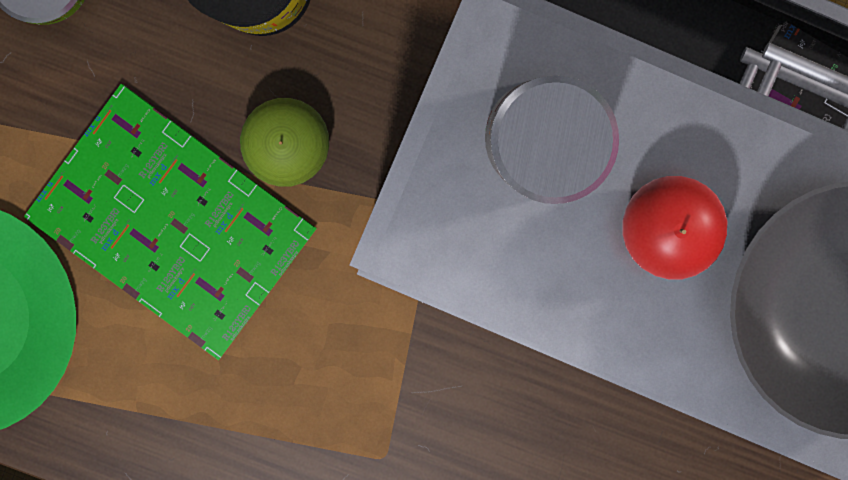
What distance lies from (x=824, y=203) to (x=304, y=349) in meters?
0.590

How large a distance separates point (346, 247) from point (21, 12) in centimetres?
34.5

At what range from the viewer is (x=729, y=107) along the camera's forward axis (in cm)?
110.2

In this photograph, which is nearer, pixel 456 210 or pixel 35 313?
pixel 456 210

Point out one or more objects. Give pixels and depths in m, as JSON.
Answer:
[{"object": "book", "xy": [170, 222], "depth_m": 1.517}]

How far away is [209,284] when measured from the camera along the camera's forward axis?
1.521 meters

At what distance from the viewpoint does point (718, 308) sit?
1.112m

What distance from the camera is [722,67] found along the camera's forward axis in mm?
1339

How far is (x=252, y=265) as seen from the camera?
1520 millimetres

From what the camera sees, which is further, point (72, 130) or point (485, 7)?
point (72, 130)

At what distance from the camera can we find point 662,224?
105.0 cm

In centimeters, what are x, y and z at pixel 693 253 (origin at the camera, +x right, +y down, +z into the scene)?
(16.4, 0.8, 105.2)

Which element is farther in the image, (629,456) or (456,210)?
(629,456)

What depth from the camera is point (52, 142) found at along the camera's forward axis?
152.2 centimetres

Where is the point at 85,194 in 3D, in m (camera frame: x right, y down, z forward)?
(-0.296, -0.040, 1.515)

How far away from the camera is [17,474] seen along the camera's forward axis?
2294 millimetres

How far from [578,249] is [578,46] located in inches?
5.09

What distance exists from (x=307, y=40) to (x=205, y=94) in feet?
0.332
